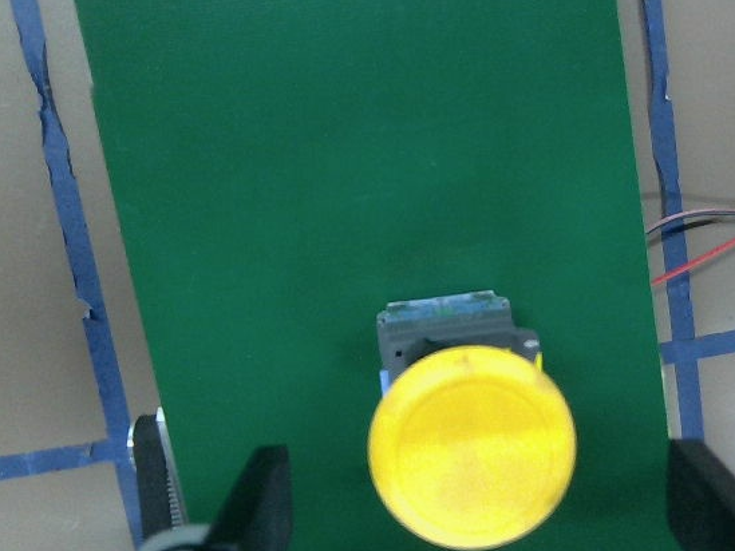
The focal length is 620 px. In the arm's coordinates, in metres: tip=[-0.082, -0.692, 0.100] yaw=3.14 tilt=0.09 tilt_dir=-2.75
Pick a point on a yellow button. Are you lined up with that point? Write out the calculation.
Yellow button: at (471, 440)
Spot straight below the gripper: (474, 456)
Error right in the picture ≈ -0.003 m
Error up in the picture ≈ 0.012 m
Picture right, in the arm's axes = (cos(yaw), sin(yaw)) = (cos(3.14), sin(3.14)) = (-1.000, 0.002)
Picture up, in the arm's axes = (-sin(yaw), cos(yaw)) = (-0.002, -1.000)
Move = error right × picture right + error up × picture up = -0.003 × (-1.000, 0.002) + 0.012 × (-0.002, -1.000) = (0.003, -0.012) m
New position = tip + move = (-0.082, -0.692) + (0.003, -0.012) = (-0.079, -0.704) m
Length of the move = √(0.003² + (-0.012)²) = 0.012 m
Lined up (within 0.02 m)? 0.012 < 0.02, so yes
